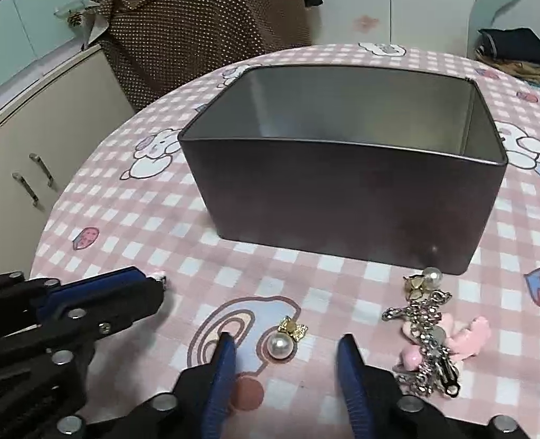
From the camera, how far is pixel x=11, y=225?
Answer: 575 millimetres
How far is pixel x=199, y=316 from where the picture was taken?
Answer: 154 millimetres
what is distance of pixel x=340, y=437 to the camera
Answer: 102 millimetres
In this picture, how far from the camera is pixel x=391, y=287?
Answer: 146 millimetres
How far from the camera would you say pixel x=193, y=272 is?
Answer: 175 millimetres
